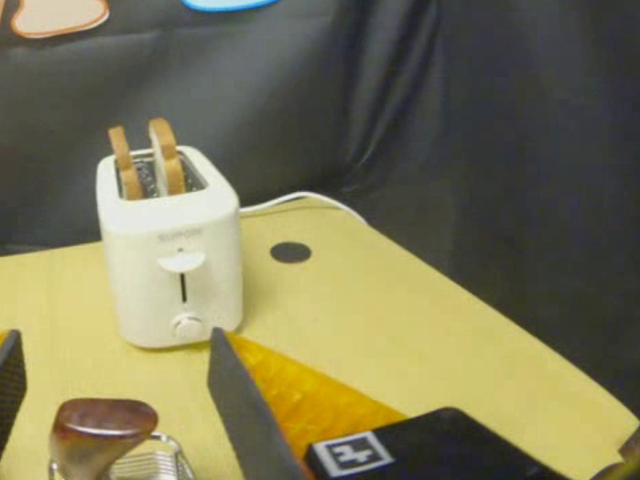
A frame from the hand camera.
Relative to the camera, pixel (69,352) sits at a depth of 373 millimeters.
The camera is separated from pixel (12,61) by 456 millimeters.
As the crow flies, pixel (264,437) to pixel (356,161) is 762 millimeters.
